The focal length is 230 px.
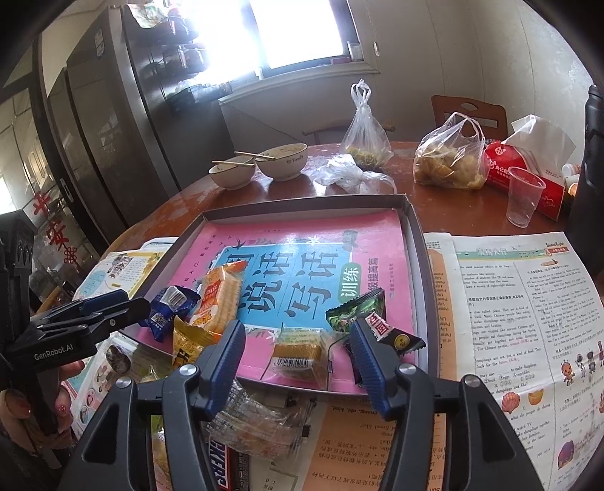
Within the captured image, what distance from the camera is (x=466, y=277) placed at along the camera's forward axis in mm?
191

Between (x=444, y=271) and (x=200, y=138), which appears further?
(x=200, y=138)

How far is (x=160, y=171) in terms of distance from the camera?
774 mm

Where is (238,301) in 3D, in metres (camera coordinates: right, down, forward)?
(-0.057, 0.035, 0.212)

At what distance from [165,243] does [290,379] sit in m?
0.37

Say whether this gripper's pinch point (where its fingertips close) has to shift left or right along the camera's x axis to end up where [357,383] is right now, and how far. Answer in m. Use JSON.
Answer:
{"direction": "right", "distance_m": 0.037}

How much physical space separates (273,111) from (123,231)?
113.1 cm

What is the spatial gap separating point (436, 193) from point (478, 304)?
0.22 meters

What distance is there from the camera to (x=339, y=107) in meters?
1.03

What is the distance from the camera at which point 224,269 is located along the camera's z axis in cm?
22.4

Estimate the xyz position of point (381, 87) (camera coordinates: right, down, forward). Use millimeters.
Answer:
(426, -921, 891)

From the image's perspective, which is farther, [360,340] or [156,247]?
[156,247]

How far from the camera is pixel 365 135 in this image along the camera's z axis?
1.317 ft

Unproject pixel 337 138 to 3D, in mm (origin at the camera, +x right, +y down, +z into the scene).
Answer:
(210, -694, 1133)

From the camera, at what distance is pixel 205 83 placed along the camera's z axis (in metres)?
0.77

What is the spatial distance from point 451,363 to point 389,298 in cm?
7.9

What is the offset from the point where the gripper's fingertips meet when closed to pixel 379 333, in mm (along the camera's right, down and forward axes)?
(51, 8, 9)

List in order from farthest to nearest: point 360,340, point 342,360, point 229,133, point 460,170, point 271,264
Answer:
point 229,133 > point 460,170 > point 271,264 > point 342,360 > point 360,340

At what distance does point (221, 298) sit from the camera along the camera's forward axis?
0.20 m

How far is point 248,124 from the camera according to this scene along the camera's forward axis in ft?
3.83

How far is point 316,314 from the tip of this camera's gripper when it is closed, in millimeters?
68

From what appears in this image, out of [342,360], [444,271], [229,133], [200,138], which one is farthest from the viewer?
[229,133]

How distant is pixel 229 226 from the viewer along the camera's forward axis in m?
0.34

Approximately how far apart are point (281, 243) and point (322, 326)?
0.13 m

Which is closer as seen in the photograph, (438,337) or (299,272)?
(438,337)

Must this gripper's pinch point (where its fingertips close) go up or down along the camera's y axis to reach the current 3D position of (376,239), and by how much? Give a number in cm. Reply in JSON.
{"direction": "up", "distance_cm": 6.4}

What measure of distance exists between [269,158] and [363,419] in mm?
431
